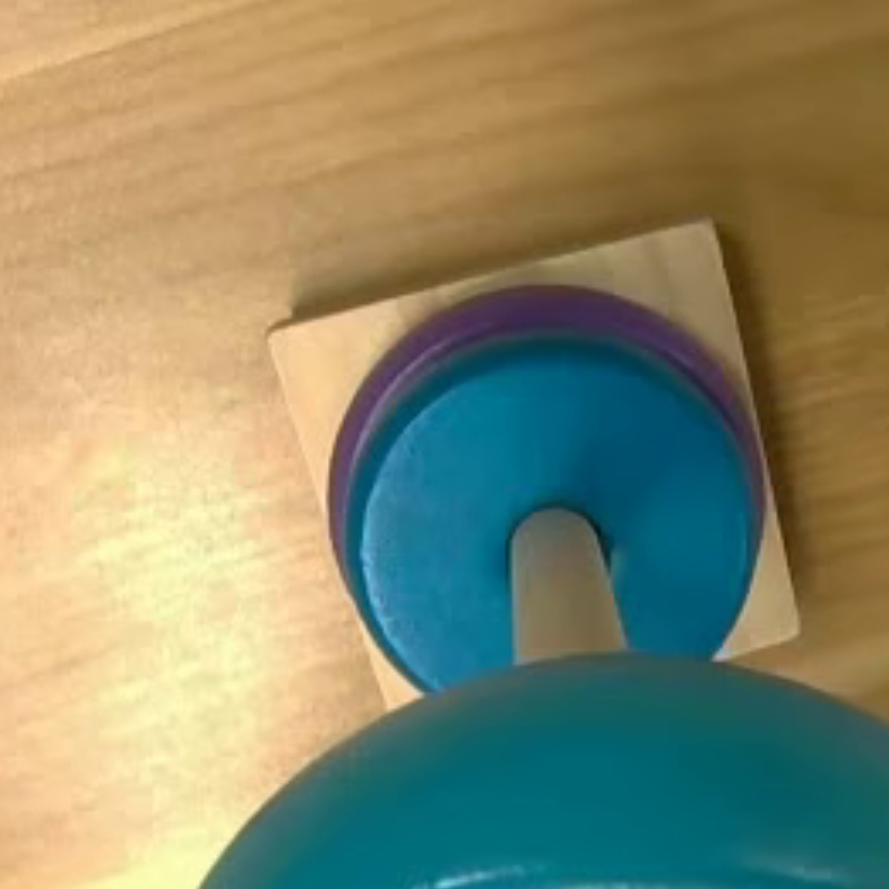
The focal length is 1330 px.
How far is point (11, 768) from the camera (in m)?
0.279
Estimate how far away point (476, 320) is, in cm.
22.2
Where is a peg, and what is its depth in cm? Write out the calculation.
Pixel: (564, 592)
Opposite edges: (510, 590), (608, 577)
Apparent size = sqrt((608 - 510)^2 + (590 - 577)^2) = 99 px
Actual size: about 1.4 cm
Distance from the camera = focal length * actual size / apparent size = 1330 * 1.4 / 99 = 18.8 cm
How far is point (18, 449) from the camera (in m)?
0.258
